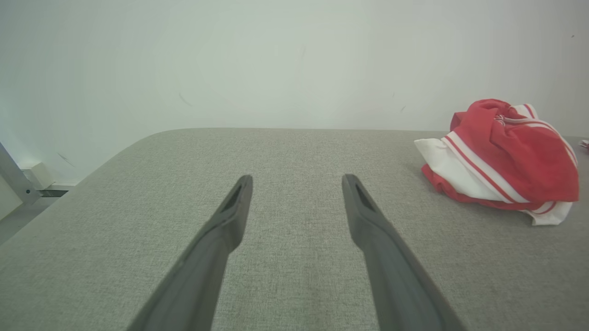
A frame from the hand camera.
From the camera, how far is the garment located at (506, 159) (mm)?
213 millimetres
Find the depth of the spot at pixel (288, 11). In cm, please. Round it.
49 centimetres
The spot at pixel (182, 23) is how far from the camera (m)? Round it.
0.50 metres
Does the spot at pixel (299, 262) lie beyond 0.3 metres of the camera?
no
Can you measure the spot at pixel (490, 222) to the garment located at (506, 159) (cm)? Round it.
7 centimetres
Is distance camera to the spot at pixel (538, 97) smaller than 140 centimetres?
yes
